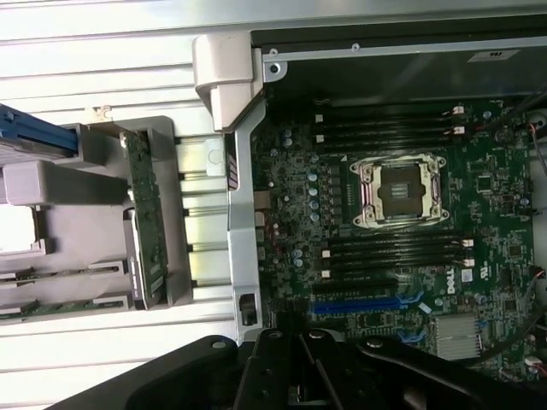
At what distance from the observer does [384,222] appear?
353mm

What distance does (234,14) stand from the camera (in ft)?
1.21

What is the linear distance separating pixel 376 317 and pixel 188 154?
0.27 metres

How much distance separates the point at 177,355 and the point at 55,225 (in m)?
0.34

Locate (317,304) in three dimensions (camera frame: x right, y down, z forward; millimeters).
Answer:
(47, 100, 354)

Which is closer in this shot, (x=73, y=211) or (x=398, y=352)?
(x=398, y=352)

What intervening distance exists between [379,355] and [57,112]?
408 millimetres

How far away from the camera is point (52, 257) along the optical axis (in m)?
0.36

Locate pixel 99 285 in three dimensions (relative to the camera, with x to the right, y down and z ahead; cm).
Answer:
(-18.7, 8.3, 36.1)

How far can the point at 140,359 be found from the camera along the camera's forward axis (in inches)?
14.63

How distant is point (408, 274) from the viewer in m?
0.36

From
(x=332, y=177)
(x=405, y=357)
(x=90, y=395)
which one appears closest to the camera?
(x=90, y=395)

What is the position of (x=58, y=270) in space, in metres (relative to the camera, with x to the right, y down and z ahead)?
(-0.231, 0.066, 0.361)

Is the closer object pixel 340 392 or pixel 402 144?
pixel 340 392

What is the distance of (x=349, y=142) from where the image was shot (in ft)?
1.15

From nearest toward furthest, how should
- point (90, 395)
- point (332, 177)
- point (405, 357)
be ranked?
1. point (90, 395)
2. point (405, 357)
3. point (332, 177)

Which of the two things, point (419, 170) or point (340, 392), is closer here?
point (340, 392)

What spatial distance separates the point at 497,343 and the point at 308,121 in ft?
1.03

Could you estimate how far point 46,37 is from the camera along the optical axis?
366 millimetres

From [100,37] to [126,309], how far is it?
0.972ft

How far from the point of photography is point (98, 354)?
371 millimetres

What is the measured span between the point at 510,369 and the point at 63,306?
486 mm

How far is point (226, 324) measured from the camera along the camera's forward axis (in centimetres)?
37.2
